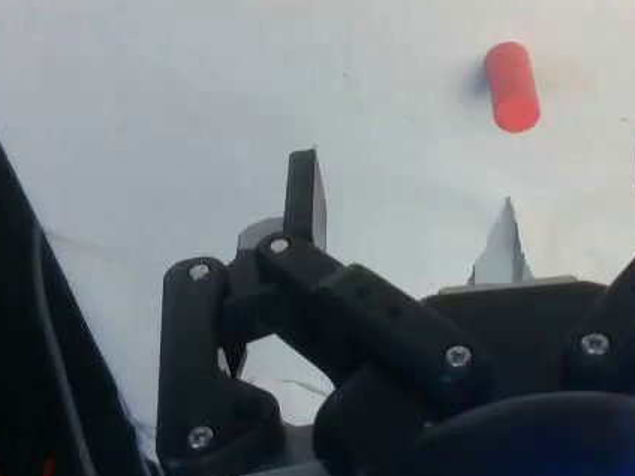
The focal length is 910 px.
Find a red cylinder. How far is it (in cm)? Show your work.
Position in the image: (511, 83)
Edges: (491, 91), (534, 83)
Size in the image = √((534 - 491)² + (91 - 83)²) = 44 px
Real size ≈ 2.7 cm
Depth = focal length × real size / size in the image = 910 × 2.7 / 44 = 55.8 cm
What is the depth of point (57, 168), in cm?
69.7
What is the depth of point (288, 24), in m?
0.601
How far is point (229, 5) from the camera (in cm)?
59.2
